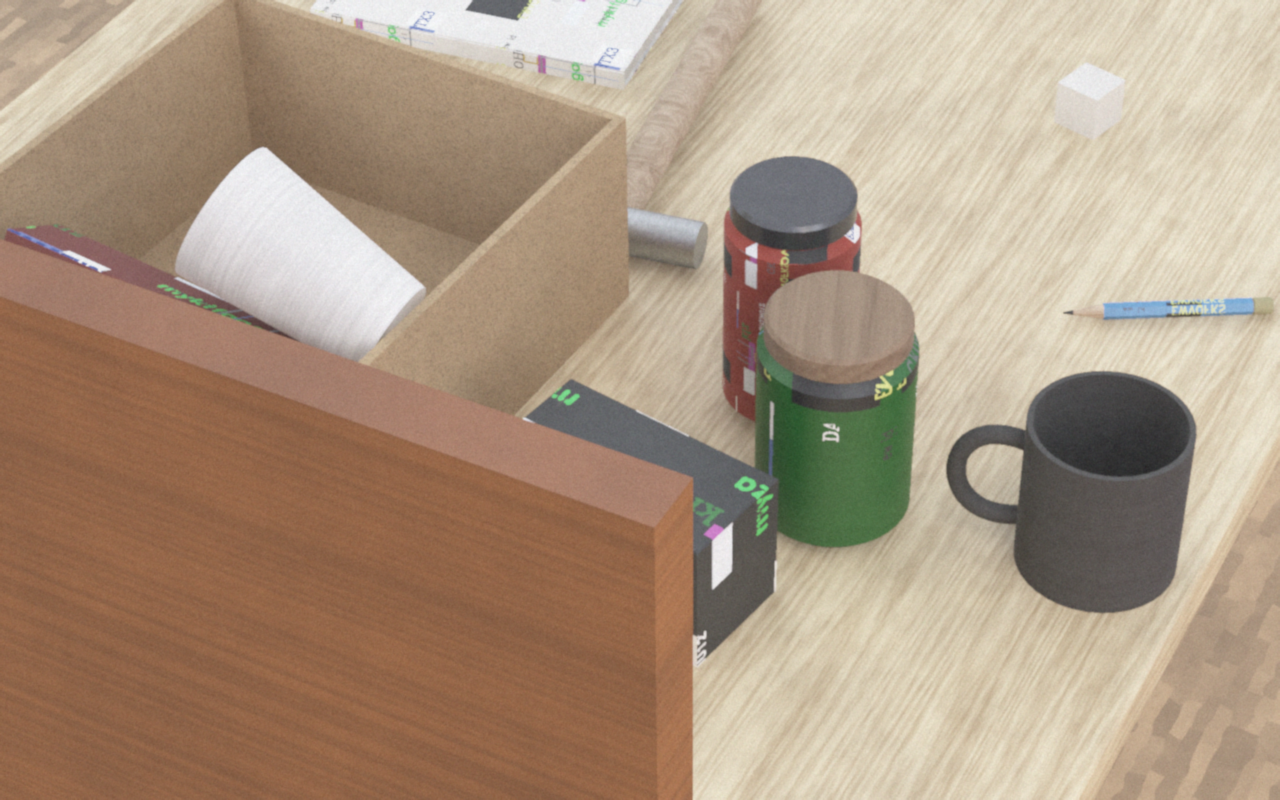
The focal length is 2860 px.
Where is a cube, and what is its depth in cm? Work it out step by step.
Pixel: (1089, 101)
Opposite edges: (1058, 87), (1120, 115)
Apparent span = sqrt((1120 - 1058)^2 + (115 - 87)^2) = 68 px
Actual span ≈ 4.2 cm
Distance = focal length * actual span / apparent span = 2860 * 4.2 / 68 = 176.6 cm
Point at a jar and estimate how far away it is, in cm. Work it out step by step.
Pixel: (837, 406)
Opposite edges: (829, 547), (841, 271)
Apparent span = sqrt((841 - 829)^2 + (547 - 271)^2) = 276 px
Actual span ≈ 13.8 cm
Distance = focal length * actual span / apparent span = 2860 * 13.8 / 276 = 143.0 cm
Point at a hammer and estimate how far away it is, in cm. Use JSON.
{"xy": [670, 133], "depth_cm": 166.8}
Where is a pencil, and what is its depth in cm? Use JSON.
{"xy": [1177, 308], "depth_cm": 156.2}
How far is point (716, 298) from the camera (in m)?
1.585
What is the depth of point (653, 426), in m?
1.388
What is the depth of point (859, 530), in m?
1.417
